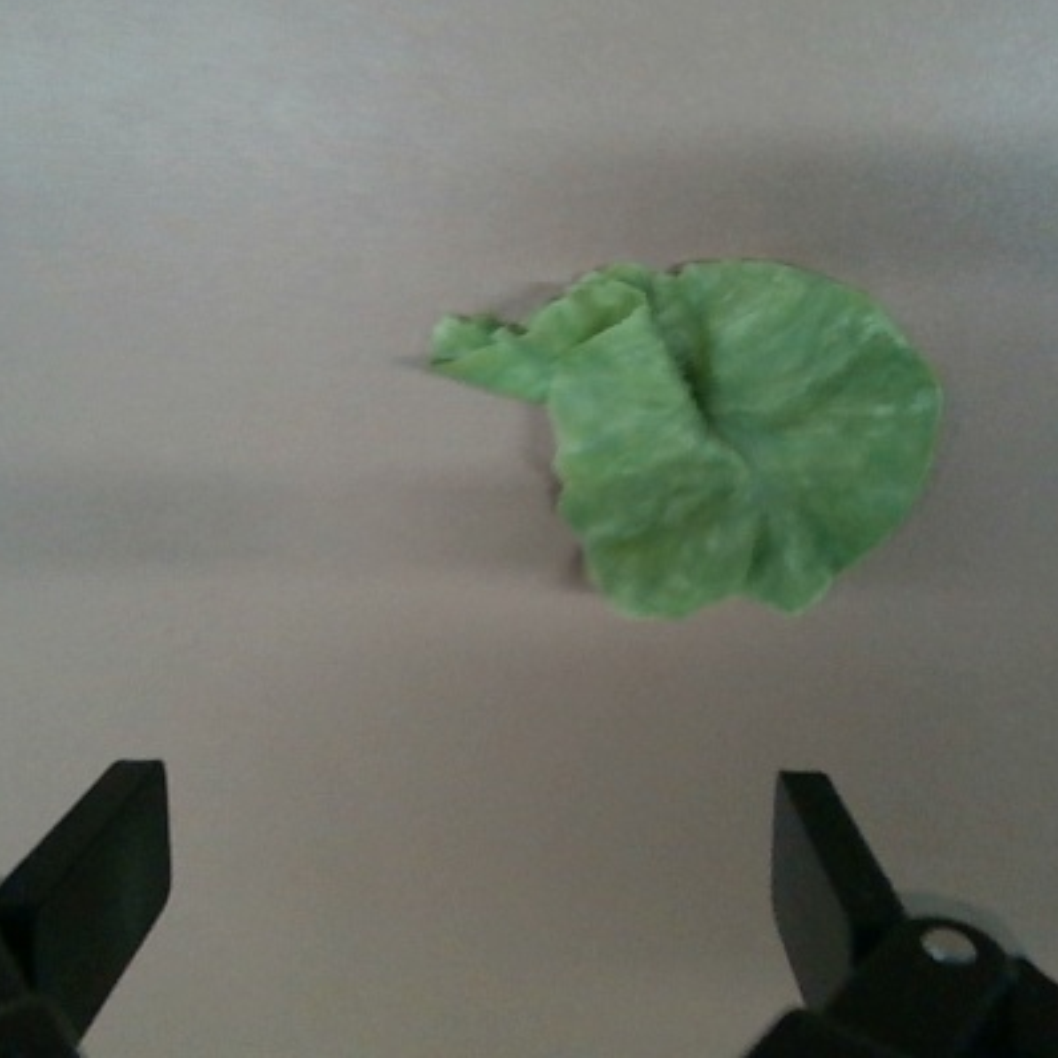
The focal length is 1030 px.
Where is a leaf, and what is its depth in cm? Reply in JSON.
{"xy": [745, 413], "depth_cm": 29.4}
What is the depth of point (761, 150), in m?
0.281
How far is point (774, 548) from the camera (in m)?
0.306
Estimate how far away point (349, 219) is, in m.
0.286
